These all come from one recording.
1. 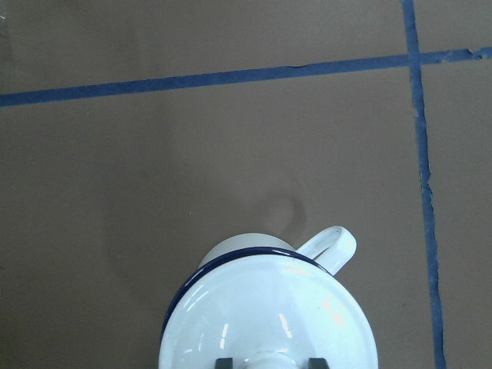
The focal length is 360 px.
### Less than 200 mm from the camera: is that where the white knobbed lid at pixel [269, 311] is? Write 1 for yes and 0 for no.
1

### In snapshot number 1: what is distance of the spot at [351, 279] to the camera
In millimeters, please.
294 mm.

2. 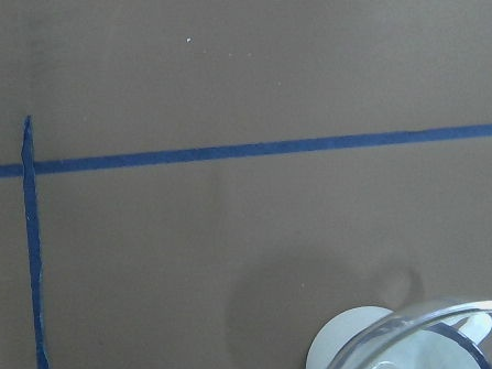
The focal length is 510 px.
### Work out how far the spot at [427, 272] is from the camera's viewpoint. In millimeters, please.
392 mm.

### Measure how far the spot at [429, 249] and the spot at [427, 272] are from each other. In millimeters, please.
18 mm.

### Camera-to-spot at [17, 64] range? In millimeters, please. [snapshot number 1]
284 mm.

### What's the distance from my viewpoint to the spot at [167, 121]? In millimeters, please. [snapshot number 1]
288 mm.

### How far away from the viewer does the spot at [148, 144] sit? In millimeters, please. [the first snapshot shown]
288 mm.

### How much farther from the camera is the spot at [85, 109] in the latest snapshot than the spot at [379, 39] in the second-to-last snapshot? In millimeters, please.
109 mm.

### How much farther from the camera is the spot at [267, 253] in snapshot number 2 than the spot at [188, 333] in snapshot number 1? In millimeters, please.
219 mm.

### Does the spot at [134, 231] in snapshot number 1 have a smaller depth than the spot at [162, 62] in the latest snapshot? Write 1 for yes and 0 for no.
1

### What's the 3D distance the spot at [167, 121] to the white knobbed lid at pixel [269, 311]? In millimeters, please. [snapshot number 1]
179 mm.

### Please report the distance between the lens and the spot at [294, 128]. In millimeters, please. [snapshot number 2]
401 mm.

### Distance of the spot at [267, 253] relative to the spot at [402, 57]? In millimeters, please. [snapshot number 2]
189 mm.

